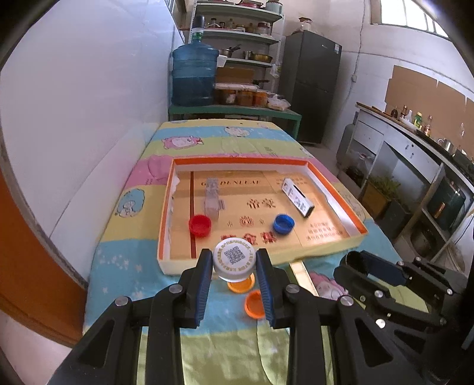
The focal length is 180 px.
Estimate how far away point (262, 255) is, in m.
0.107
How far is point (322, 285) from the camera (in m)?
0.196
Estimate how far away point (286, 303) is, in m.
0.067
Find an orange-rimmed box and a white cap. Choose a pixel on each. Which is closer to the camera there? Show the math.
Orange-rimmed box: at (252, 197), depth ~ 30.9 cm
White cap: at (234, 257), depth ~ 11.8 cm
Compare the depths: 11.8 < 30.9
Closer: white cap
